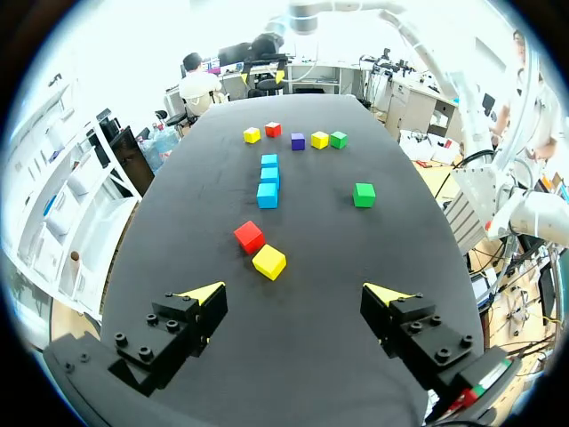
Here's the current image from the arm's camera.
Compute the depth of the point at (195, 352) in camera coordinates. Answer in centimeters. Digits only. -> 5.6
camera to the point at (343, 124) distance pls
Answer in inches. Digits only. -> 20.5
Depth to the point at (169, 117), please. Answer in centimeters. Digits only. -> 207.7
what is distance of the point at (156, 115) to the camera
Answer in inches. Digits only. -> 62.9
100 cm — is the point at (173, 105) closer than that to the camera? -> no
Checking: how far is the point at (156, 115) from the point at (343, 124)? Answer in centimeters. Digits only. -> 236.6
